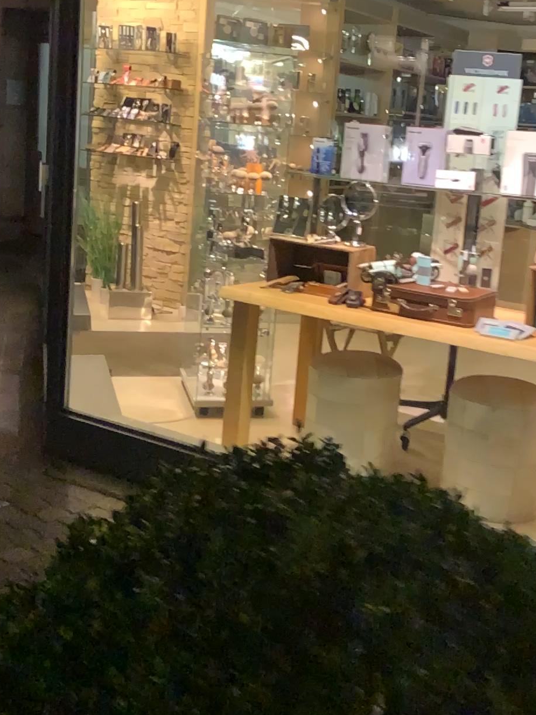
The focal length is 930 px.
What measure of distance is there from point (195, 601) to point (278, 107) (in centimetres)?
361

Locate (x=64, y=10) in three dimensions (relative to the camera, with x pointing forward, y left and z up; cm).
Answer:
(359, 80, 136)

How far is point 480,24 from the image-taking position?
2.82 metres

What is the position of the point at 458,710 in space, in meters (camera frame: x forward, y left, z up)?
(1.07, -0.21, -0.39)

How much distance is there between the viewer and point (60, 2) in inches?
142

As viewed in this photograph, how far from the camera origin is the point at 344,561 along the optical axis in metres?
1.09

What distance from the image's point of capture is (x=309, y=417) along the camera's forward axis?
3.93 m

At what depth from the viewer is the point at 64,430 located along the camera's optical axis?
3.99 meters

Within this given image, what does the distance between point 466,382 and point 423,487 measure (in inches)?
93.6

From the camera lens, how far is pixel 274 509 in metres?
1.17

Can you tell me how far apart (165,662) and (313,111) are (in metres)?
3.66

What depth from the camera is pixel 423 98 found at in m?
4.15

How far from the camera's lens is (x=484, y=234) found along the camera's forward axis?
3801 mm

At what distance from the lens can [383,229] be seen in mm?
4308

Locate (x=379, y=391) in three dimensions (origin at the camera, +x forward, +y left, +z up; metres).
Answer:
(3.97, -0.47, -0.14)

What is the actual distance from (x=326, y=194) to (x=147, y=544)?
3056 mm

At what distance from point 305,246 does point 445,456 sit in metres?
1.09
